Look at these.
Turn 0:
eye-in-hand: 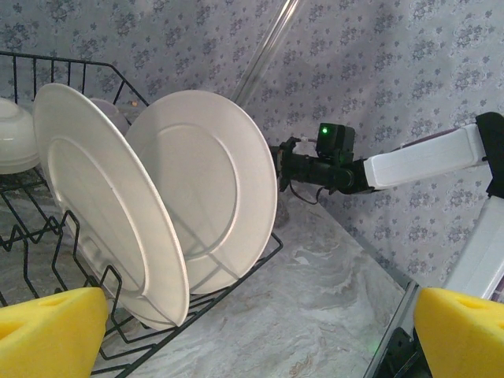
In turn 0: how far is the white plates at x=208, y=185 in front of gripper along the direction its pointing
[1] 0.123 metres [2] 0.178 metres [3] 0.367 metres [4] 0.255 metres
[4]
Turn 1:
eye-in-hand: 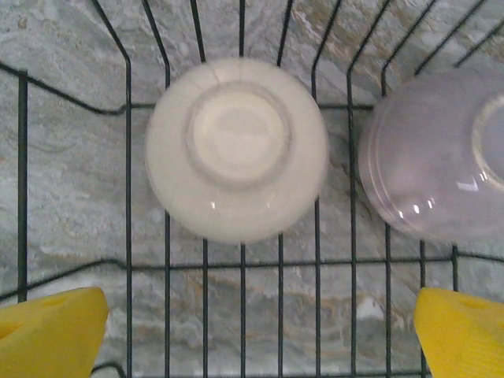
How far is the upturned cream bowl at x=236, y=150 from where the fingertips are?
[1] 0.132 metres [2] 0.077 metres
[2]
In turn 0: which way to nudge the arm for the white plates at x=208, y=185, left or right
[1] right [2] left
[2]
